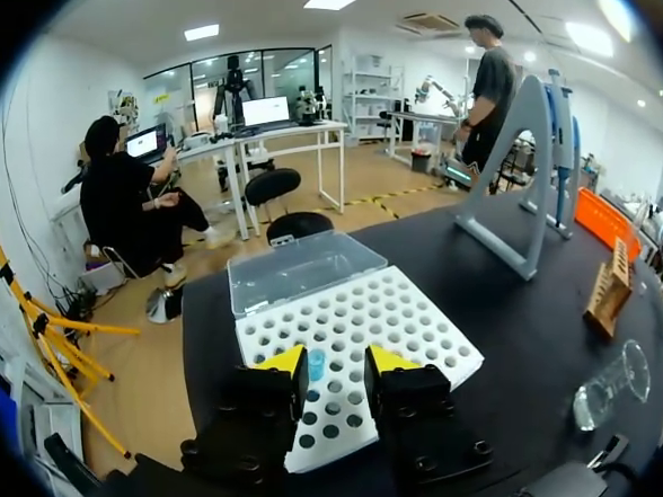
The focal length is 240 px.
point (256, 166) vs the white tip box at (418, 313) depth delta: 2.61 metres
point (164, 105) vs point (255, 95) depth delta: 1.16 metres
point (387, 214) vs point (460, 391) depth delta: 1.83 metres
